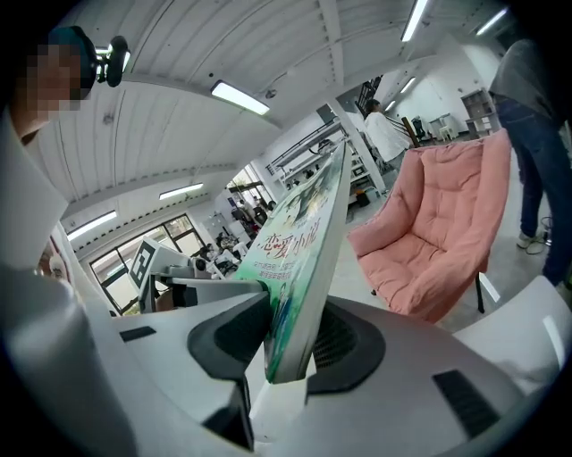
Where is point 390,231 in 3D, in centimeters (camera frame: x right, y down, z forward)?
(62.4, 2.7, 69.6)

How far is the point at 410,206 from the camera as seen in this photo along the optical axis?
0.626 metres

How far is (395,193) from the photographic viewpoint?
702 mm

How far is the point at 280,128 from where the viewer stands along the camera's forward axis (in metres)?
3.033

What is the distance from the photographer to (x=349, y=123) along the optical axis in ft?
7.969

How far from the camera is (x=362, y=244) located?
741 mm

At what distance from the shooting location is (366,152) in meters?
2.568

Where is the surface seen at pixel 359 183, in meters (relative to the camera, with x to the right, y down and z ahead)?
(1.872, -1.133, 3.120)

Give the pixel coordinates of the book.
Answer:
(299,267)

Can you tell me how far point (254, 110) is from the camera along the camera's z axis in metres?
1.698

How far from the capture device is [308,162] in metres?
2.873
